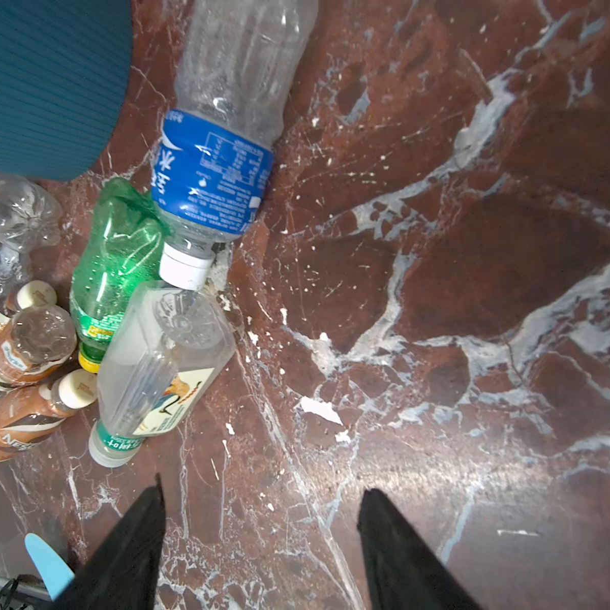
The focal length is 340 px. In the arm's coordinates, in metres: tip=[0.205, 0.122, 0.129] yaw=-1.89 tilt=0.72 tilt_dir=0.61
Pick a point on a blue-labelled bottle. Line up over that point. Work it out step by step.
Blue-labelled bottle: pixel (248, 36)
Spot straight below the gripper: (376, 393)
Gap right in the image ≈ -0.045 m
Gap up in the image ≈ 0.165 m
Image right, in the arm's axes = (cos(yaw), sin(yaw)) = (cos(-1.89), sin(-1.89)) = (-0.314, -0.949)
Image up, in the arm's axes = (-sin(yaw), cos(yaw)) = (0.949, -0.314)
Move = gap right × image right + gap up × image up = -0.045 × (-0.314, -0.949) + 0.165 × (0.949, -0.314) = (0.171, -0.009) m
Target = tip + move = (0.205, 0.122) + (0.171, -0.009) = (0.376, 0.113) m
Length of the move = √(0.171² + (-0.009)²) = 0.171 m
Lined up before moving (within 0.02 m)? 0.171 ≥ 0.02, so no
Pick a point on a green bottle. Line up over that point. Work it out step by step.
Green bottle: pixel (123, 252)
Spot straight below the gripper: (376, 393)
Gap right in the image ≈ -0.141 m
Gap up in the image ≈ 0.076 m
Image right, in the arm's axes = (cos(yaw), sin(yaw)) = (cos(-1.89), sin(-1.89)) = (-0.314, -0.949)
Image up, in the arm's axes = (-sin(yaw), cos(yaw)) = (0.949, -0.314)
Move = gap right × image right + gap up × image up = -0.141 × (-0.314, -0.949) + 0.076 × (0.949, -0.314) = (0.116, 0.110) m
Target = tip + move = (0.205, 0.122) + (0.116, 0.110) = (0.321, 0.232) m
Length of the move = √(0.116² + 0.110²) = 0.160 m
Lined up before moving (within 0.02 m)? 0.160 ≥ 0.02, so no
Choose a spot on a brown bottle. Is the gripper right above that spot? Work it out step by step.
Brown bottle: pixel (28, 414)
Spot straight below the gripper: (376, 393)
Gap right in the image ≈ -0.308 m
Gap up in the image ≈ -0.056 m
Image right, in the arm's axes = (cos(yaw), sin(yaw)) = (cos(-1.89), sin(-1.89)) = (-0.314, -0.949)
Image up, in the arm's axes = (-sin(yaw), cos(yaw)) = (0.949, -0.314)
Move = gap right × image right + gap up × image up = -0.308 × (-0.314, -0.949) + (-0.056) × (0.949, -0.314) = (0.044, 0.310) m
Target = tip + move = (0.205, 0.122) + (0.044, 0.310) = (0.249, 0.432) m
Length of the move = √(0.044² + 0.310²) = 0.313 m
Lined up (within 0.02 m)? 0.313 ≥ 0.02, so no
